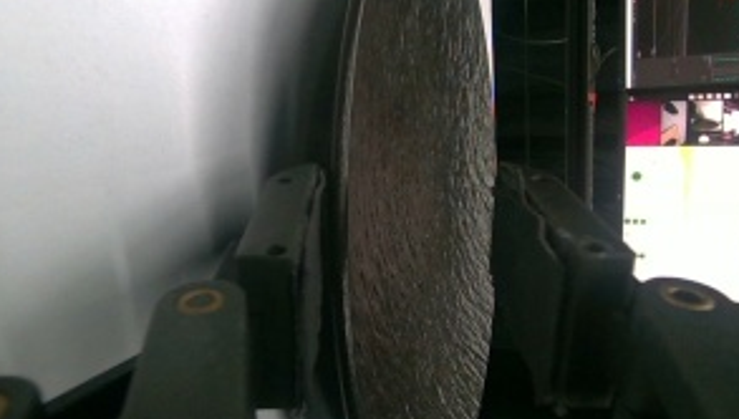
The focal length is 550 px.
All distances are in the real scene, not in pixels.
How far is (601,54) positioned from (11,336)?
5.477ft

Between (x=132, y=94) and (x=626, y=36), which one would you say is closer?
(x=132, y=94)

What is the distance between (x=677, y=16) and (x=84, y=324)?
1.686 m

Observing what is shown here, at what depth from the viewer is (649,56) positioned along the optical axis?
1.478 m

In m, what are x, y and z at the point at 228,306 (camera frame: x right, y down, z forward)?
(-0.017, 0.012, 0.066)

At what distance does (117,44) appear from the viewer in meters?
0.083

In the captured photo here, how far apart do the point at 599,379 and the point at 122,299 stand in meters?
0.074

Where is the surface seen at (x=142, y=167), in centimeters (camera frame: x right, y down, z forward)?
(-3.8, -0.7, 9.1)

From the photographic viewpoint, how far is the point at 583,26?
3.483 feet

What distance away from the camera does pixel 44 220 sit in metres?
0.075

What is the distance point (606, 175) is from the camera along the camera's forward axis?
1.593 m

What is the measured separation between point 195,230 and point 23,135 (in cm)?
4.0

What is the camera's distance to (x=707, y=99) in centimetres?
145.9

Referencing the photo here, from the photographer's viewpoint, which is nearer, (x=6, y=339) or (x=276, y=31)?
(x=6, y=339)

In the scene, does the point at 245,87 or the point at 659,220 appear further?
the point at 659,220

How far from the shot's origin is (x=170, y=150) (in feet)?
0.320

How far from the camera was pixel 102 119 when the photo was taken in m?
0.082
